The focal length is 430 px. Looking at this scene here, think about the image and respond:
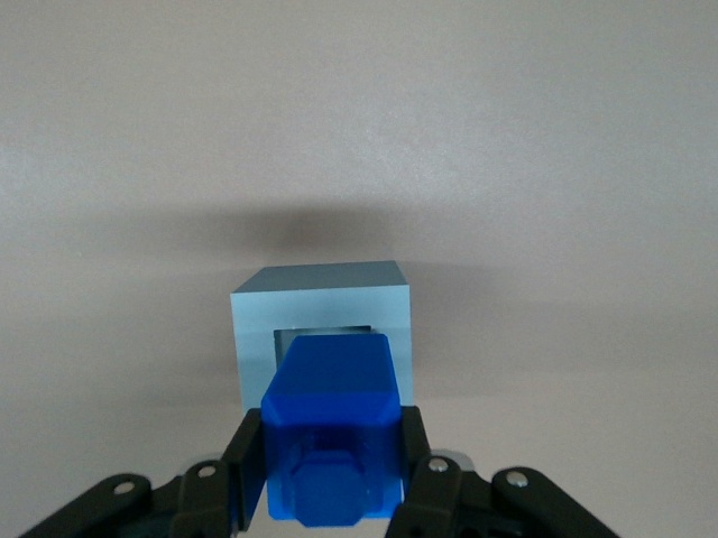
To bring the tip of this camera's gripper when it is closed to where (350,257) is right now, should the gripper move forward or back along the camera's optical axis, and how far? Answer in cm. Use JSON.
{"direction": "forward", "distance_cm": 14.1}

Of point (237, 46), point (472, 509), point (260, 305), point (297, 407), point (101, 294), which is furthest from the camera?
point (101, 294)

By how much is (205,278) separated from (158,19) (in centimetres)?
16.6

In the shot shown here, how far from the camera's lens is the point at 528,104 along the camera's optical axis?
0.281m

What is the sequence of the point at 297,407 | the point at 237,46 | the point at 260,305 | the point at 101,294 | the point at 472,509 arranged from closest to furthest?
the point at 472,509, the point at 297,407, the point at 260,305, the point at 237,46, the point at 101,294

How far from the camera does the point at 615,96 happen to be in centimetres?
28.1

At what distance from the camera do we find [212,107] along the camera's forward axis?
27.7 cm

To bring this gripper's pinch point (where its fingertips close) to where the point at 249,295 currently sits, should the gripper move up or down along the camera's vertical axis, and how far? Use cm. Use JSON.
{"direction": "up", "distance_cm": 4.0}

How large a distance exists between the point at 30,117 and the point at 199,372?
199 millimetres

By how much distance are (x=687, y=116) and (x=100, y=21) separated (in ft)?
1.256

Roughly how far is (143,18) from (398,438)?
288 mm

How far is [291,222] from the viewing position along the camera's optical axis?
290 millimetres

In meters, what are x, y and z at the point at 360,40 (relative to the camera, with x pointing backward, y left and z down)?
(-0.272, 0.002, -0.145)

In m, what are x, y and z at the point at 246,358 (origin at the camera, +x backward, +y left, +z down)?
(-0.225, 0.061, 0.046)

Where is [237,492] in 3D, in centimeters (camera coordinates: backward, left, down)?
(-11.2, 3.3, 5.8)

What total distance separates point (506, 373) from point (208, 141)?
26.1 centimetres

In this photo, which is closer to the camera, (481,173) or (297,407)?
(297,407)

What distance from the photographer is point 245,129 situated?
0.280 m

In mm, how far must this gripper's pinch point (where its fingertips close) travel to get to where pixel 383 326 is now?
75

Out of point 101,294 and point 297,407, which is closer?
point 297,407

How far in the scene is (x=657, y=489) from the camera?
33.1 cm

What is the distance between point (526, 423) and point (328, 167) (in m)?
0.234

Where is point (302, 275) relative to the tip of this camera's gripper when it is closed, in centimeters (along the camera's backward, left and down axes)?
(-10.3, 2.7, -5.0)

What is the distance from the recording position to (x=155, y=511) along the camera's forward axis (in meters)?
0.098

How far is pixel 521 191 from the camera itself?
0.290m

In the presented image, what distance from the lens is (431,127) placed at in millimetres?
282

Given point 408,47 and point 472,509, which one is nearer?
point 472,509
